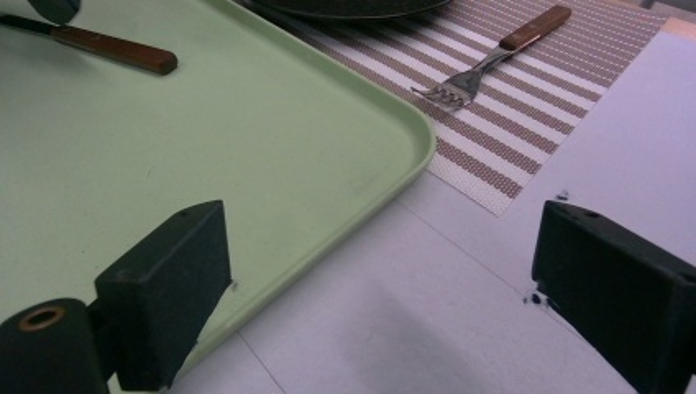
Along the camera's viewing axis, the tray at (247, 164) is 191 mm out.
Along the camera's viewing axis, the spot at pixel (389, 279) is 154 mm out.
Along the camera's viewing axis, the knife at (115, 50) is 241 mm out.
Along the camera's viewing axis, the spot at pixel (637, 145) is 214 mm out.
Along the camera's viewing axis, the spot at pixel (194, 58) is 255 mm out.
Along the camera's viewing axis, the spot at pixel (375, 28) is 283 mm out.
